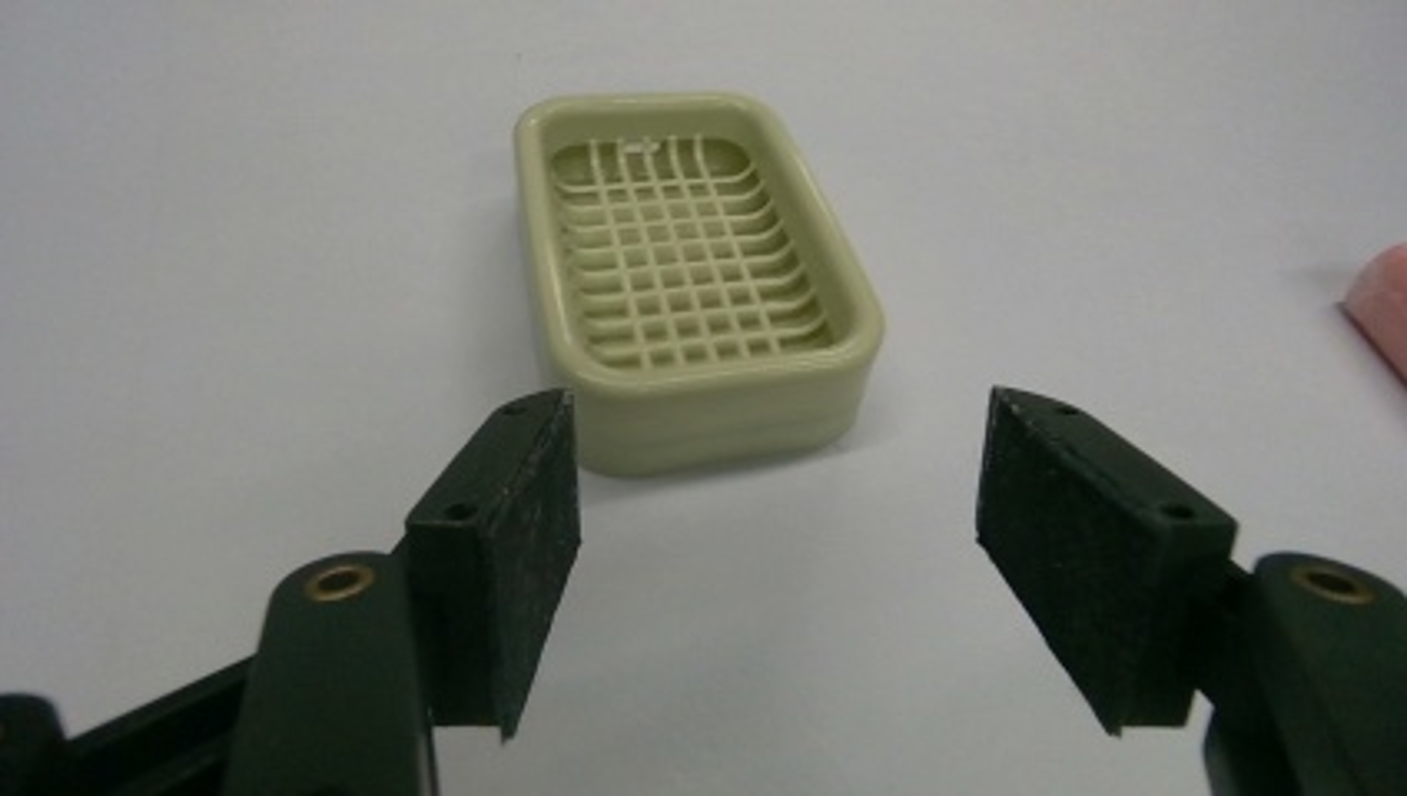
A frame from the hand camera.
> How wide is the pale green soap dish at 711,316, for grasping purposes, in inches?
3.3in.
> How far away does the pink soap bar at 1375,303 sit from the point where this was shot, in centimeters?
23.7cm.
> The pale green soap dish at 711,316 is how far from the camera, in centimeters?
19.5cm.
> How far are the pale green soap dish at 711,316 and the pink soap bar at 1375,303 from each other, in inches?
8.9in.
